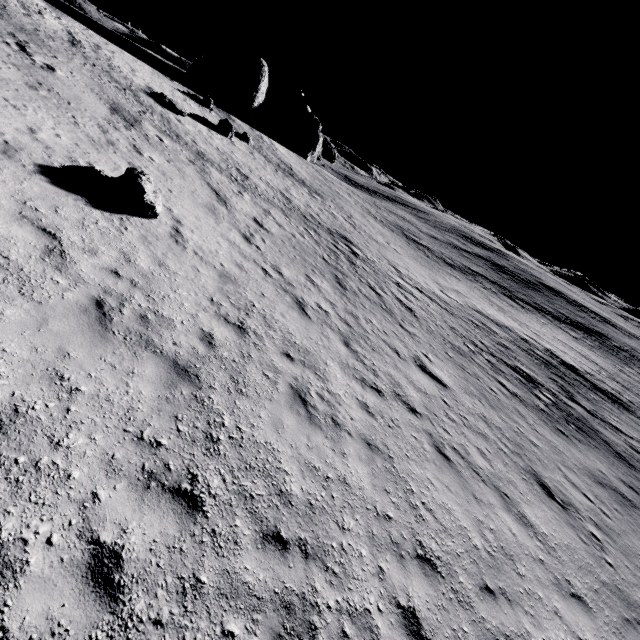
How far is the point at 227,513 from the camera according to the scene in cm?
431

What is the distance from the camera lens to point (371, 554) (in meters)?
5.02

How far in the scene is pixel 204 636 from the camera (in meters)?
3.28

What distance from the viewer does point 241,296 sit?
888cm

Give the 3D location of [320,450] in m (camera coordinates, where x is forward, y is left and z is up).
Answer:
(6.11, -0.01, -2.49)

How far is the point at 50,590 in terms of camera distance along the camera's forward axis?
2945mm

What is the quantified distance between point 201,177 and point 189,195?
326cm

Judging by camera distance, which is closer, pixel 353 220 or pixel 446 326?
pixel 446 326

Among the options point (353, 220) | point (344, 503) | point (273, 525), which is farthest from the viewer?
point (353, 220)

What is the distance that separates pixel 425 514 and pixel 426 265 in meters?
28.6

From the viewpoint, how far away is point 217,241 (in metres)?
10.7

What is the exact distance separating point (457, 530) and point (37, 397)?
747cm

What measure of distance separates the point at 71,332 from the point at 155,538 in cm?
336

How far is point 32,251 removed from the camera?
580cm

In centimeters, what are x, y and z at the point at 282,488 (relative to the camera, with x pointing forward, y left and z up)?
(505, 59, -266)

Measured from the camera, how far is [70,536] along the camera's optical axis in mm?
3291

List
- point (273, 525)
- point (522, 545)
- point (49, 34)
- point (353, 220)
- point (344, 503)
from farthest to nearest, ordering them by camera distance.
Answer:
1. point (353, 220)
2. point (49, 34)
3. point (522, 545)
4. point (344, 503)
5. point (273, 525)

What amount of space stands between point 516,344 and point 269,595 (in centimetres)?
2373

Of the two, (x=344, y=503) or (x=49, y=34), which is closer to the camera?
(x=344, y=503)

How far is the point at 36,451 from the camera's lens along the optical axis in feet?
12.0

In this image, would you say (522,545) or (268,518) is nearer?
(268,518)

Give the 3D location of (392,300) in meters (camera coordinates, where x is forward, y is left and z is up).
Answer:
(16.88, -3.82, 1.03)

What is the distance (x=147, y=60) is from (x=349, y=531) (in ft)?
137
